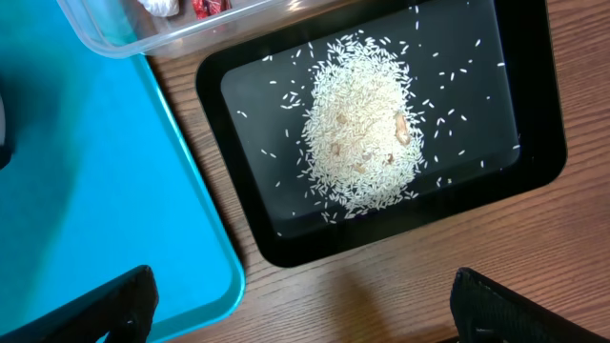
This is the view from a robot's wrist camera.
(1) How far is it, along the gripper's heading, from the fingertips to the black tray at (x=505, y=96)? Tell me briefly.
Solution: Roughly 0.212 m.
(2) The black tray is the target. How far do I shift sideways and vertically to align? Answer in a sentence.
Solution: Move the gripper 0.184 m to the right and 0.016 m up.
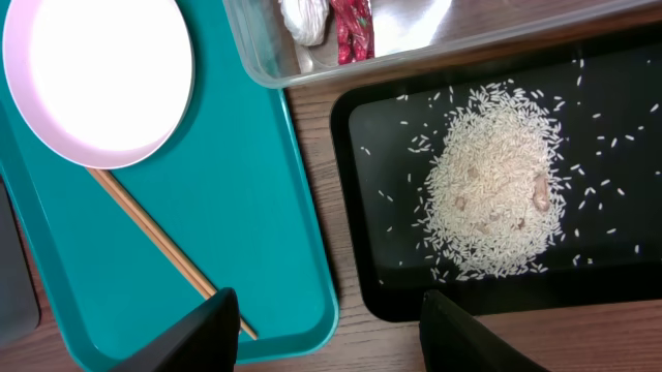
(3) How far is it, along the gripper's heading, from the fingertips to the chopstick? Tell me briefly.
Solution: Roughly 0.207 m.
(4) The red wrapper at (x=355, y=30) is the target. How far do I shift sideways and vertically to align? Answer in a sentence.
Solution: Move the gripper 0.019 m to the right and 0.072 m up.
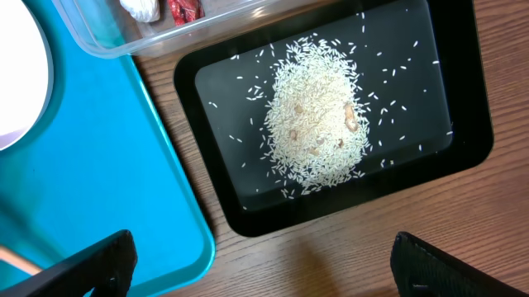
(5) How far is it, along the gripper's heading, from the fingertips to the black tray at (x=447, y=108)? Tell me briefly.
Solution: Roughly 0.207 m.
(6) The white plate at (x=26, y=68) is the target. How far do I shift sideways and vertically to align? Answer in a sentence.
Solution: Move the gripper 0.234 m to the left and 0.033 m up.
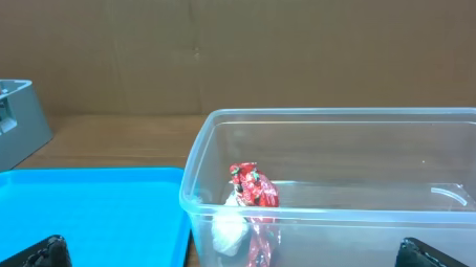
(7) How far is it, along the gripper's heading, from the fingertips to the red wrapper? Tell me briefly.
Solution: Roughly 0.234 m.
